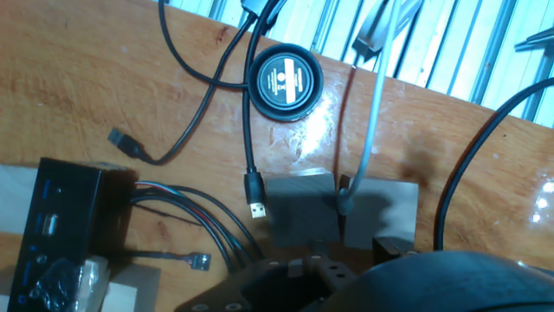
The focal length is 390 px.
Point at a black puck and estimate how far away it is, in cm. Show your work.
Pixel: (286, 76)
Endpoints: (285, 44), (285, 120)
Apparent span = 120 - 44 = 76 px
Actual span: about 5.9 cm
Distance = focal length * actual span / apparent span = 390 * 5.9 / 76 = 30.3 cm
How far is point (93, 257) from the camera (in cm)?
26.0
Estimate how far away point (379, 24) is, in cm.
29.9
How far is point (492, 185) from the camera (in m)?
0.323
